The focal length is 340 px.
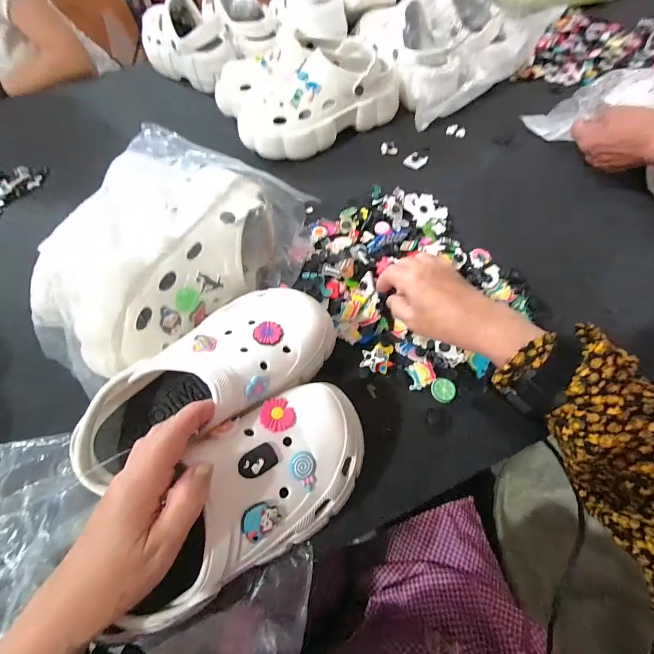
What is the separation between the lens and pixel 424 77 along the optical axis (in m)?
0.555

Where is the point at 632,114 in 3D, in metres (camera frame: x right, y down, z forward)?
(0.361, -0.251, 0.385)

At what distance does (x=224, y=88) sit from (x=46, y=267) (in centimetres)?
45.1

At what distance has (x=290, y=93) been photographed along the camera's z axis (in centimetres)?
52.8

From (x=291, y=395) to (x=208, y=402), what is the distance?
0.069 metres

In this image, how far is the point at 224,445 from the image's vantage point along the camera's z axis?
0.264 meters

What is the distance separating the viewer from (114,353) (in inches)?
13.15

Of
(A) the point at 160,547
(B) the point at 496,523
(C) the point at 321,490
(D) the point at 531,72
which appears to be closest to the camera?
(A) the point at 160,547

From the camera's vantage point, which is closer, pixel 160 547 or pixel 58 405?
pixel 160 547

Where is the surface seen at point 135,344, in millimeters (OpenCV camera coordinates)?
(-182, 16, 338)

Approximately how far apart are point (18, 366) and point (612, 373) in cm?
60.7

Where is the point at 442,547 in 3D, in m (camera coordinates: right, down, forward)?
(0.166, 0.314, 0.492)

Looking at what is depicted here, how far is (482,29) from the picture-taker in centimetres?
55.8

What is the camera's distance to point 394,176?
542 millimetres

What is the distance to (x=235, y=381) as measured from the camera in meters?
0.279

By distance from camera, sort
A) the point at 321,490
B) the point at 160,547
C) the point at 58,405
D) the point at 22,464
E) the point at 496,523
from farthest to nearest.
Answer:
the point at 496,523 > the point at 58,405 > the point at 22,464 > the point at 321,490 > the point at 160,547

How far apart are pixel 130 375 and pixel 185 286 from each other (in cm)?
10.0

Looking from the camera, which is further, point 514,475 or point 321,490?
point 514,475

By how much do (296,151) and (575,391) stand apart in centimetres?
51.4

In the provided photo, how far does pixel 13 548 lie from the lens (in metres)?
0.327

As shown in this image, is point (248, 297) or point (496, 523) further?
point (496, 523)

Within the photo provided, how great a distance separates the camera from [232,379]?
0.276m

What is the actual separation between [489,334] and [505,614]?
416mm
